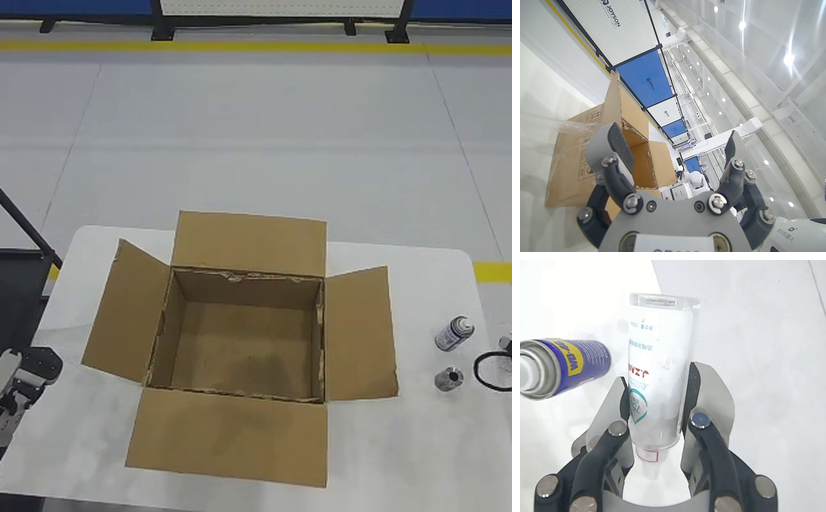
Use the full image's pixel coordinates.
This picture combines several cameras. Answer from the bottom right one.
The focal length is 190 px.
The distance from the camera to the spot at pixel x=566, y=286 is 20 centimeters.
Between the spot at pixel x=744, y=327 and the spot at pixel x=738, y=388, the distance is 24 centimeters.
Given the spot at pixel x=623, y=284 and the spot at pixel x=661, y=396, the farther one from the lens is the spot at pixel x=623, y=284.
